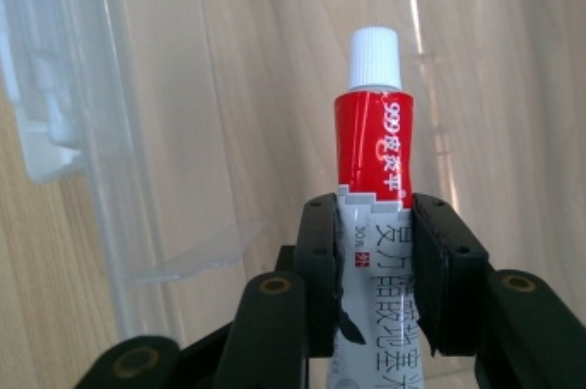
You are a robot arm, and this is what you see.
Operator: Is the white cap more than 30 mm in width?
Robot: No
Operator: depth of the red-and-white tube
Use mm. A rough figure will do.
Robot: 91 mm
